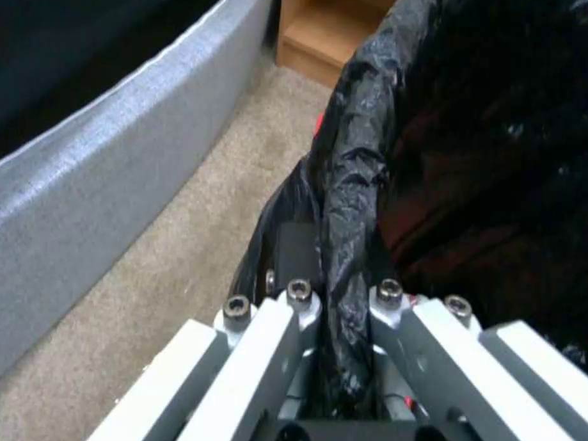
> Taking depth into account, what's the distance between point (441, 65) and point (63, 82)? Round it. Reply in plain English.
Roughly 36 cm in a straight line.
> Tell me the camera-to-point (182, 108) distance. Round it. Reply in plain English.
46 cm or so.
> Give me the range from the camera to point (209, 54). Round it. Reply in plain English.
That's 48 cm.
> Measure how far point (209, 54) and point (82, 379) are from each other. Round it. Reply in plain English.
The distance is about 38 cm.
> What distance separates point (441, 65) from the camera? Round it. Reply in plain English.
I'd estimate 17 cm.
